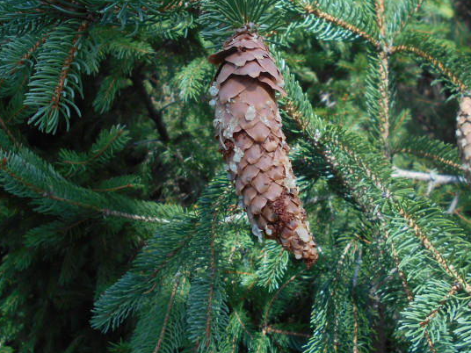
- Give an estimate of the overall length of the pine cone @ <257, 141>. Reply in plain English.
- It comes to about 4.7 in.
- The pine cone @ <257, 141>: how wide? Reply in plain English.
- The pine cone @ <257, 141>: about 1.3 in.
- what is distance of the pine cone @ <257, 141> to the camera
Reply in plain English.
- That's 8.8 in.
